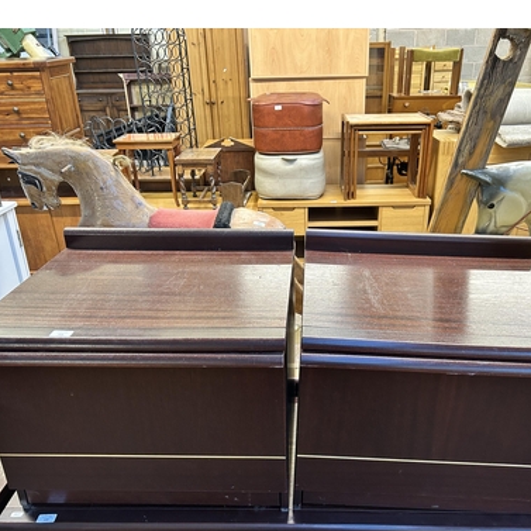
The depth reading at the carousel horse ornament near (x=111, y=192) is 2.47m.
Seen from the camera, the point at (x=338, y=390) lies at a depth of 1.34m.
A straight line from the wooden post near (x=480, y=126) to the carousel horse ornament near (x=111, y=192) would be 1.27m long.
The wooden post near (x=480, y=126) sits 1.88m from the camera.
